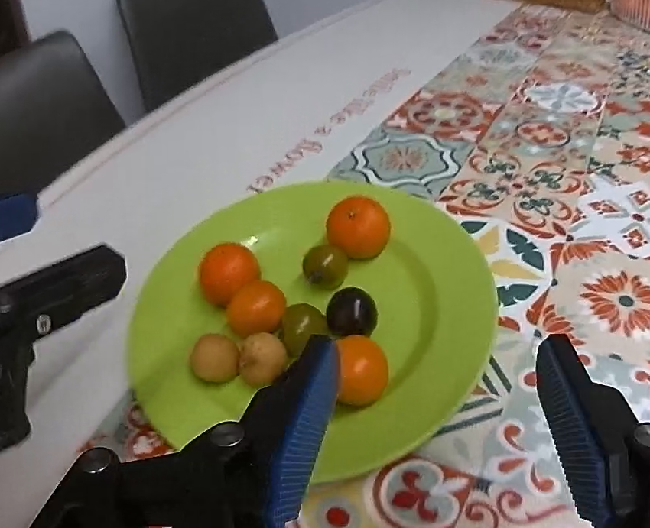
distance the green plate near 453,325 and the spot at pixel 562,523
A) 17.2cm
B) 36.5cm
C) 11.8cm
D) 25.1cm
C

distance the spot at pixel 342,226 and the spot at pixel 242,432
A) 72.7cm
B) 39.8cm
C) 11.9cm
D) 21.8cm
D

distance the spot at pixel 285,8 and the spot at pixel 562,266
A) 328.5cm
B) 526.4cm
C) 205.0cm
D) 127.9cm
D

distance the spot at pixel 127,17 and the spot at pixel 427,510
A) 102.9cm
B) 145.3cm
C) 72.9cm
A

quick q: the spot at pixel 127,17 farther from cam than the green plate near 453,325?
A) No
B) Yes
B

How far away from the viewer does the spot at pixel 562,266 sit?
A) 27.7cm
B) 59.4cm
A

